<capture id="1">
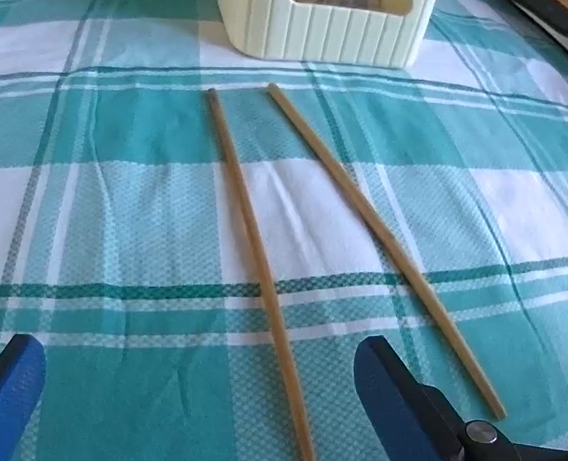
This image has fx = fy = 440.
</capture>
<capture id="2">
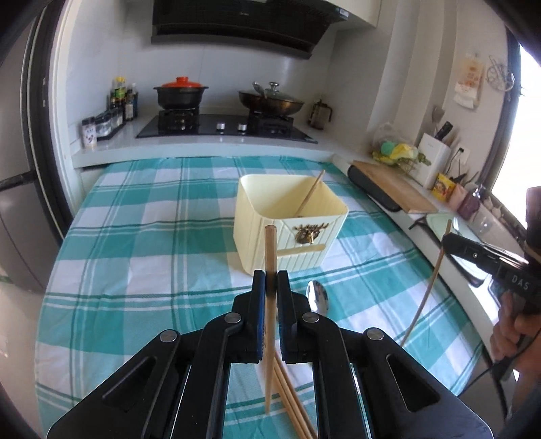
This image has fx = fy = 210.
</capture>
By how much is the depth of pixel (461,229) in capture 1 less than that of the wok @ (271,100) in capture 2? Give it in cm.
51.9

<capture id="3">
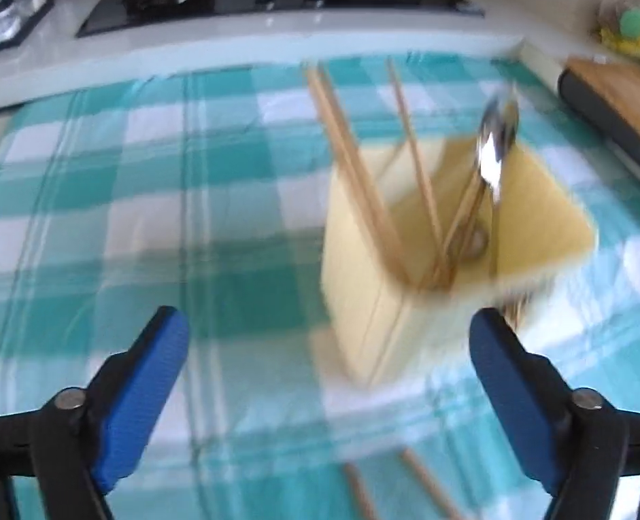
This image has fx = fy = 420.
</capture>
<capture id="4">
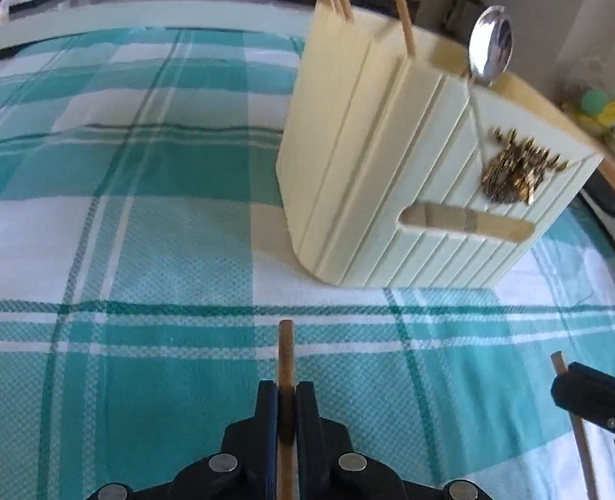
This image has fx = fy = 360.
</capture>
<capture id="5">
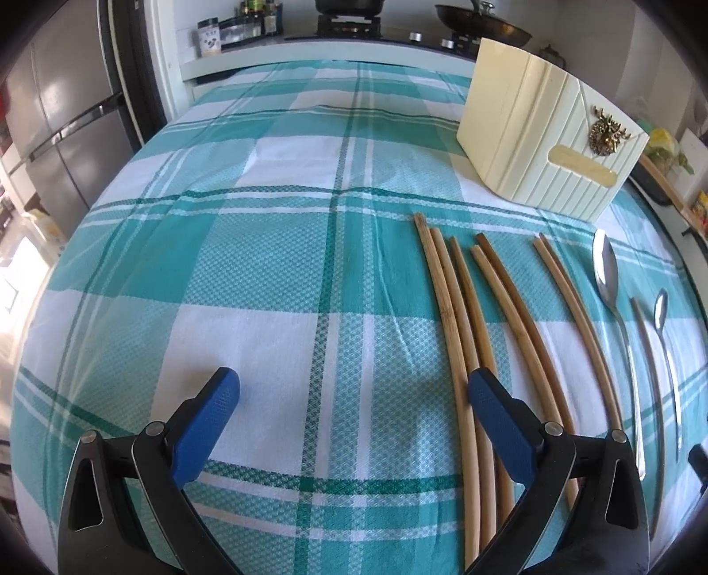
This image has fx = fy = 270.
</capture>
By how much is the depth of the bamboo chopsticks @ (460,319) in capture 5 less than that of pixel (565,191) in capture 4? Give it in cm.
3.0

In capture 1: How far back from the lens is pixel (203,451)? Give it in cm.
14.2

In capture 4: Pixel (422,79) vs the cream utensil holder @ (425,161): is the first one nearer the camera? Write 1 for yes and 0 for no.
1

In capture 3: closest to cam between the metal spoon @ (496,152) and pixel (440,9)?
metal spoon @ (496,152)

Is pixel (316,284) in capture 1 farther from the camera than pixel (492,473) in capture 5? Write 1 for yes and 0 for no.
1

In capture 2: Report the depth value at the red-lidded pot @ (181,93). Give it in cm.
67.4

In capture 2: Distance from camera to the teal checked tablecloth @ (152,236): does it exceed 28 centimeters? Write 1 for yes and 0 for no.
1

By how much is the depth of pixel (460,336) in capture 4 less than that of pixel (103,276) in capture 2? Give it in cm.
7.0

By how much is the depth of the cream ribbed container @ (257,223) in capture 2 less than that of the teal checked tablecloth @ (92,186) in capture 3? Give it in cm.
13.2

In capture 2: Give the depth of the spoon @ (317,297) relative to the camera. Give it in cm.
30.7

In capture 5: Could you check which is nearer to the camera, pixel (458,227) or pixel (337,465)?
pixel (337,465)

